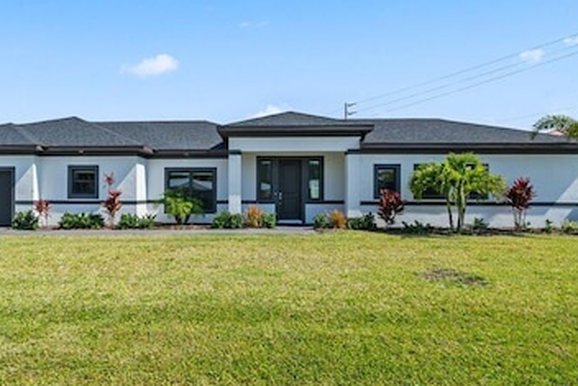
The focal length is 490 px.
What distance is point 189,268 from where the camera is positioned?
991 cm

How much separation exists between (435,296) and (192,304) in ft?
12.5

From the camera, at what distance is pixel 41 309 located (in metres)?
6.88

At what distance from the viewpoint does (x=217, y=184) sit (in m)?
19.7

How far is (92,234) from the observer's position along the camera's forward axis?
16.1 m

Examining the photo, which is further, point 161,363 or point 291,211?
point 291,211

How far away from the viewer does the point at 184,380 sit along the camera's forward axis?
4751 millimetres

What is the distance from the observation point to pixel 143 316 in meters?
6.70

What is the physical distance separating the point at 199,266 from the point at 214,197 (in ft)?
32.1

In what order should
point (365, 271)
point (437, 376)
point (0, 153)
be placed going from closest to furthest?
point (437, 376) < point (365, 271) < point (0, 153)

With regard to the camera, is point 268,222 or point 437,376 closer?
point 437,376

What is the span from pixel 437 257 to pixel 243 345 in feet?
24.2

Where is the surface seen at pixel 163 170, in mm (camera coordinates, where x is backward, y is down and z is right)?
(-19697, -936, -5249)

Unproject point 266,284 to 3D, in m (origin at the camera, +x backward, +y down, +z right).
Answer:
(-8.58, 1.62, -0.42)

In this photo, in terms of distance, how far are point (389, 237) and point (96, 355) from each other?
11735 millimetres

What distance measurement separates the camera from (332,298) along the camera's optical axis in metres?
7.80

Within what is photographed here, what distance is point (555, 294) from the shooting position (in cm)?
831

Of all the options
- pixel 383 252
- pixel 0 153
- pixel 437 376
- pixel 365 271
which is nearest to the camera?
pixel 437 376

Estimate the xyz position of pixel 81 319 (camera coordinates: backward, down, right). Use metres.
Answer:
(-6.53, 1.76, -2.90)

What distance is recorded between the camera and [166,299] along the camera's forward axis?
7.50 m

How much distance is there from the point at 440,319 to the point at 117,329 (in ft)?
14.2

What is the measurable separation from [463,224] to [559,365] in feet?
47.0

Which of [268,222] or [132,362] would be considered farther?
[268,222]
